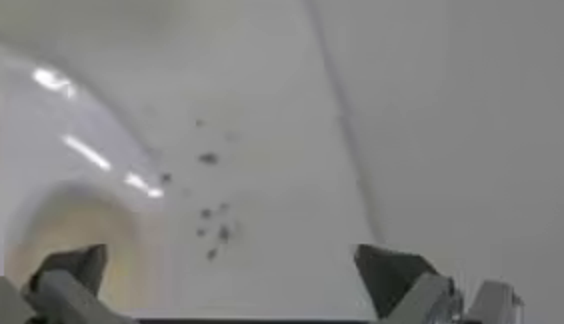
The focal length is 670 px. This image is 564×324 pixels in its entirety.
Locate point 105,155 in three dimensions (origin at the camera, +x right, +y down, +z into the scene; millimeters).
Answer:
(-117, -5, 427)

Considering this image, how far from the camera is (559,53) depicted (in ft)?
1.495

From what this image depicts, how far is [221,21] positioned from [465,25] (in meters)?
0.190

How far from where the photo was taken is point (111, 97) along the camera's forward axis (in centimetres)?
45.9

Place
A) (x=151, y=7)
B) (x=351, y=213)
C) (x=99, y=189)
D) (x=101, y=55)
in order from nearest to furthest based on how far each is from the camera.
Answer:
(x=99, y=189)
(x=101, y=55)
(x=151, y=7)
(x=351, y=213)

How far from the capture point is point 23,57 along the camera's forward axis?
398 millimetres

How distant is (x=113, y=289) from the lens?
419 millimetres

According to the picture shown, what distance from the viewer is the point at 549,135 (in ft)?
1.528

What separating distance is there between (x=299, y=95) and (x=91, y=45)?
0.622ft

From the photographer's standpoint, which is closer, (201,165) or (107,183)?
(107,183)

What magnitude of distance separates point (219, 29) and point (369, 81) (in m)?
0.138

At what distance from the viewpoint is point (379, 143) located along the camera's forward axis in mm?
580

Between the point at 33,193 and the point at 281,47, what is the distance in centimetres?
26.1

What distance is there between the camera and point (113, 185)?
1.412 feet

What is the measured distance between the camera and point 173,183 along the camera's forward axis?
1.545ft

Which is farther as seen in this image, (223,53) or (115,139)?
(223,53)

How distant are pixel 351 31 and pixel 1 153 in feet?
1.070

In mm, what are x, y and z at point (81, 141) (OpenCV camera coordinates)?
(-131, -13, 420)

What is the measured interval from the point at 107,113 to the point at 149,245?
92mm

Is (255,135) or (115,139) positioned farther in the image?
(255,135)

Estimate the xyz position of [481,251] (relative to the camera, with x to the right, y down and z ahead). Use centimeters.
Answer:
(14.4, 6.4, 51.6)

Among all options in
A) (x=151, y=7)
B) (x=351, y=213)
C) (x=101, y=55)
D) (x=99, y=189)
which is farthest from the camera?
(x=351, y=213)

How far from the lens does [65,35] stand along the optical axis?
0.450 m
